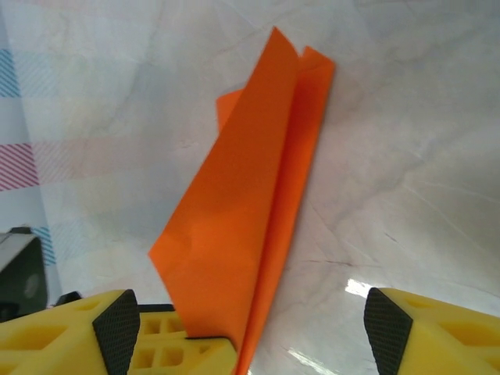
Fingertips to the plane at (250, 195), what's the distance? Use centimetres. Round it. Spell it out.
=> five centimetres
